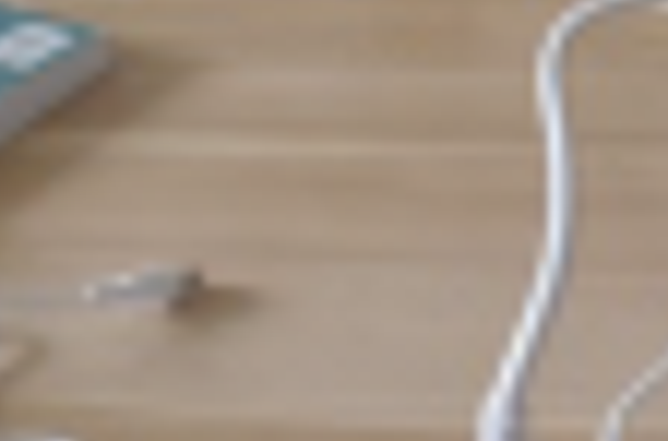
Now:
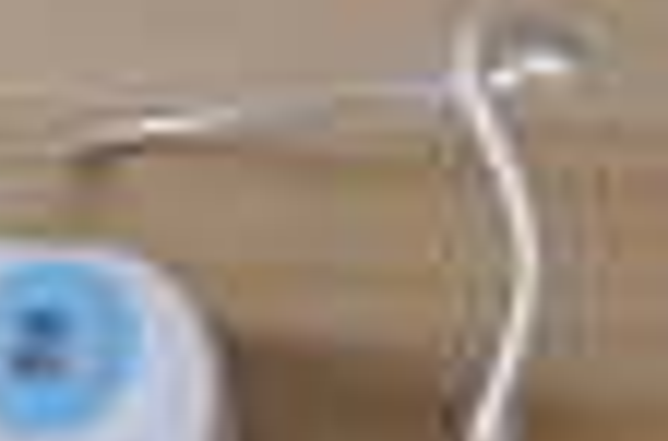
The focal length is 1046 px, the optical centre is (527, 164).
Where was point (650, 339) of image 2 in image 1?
out of view
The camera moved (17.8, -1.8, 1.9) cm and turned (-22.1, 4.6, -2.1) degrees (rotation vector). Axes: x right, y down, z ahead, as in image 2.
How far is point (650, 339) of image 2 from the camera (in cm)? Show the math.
Same point in image 1: out of view, so can't triangulate
Depth ≈ 25.5 cm
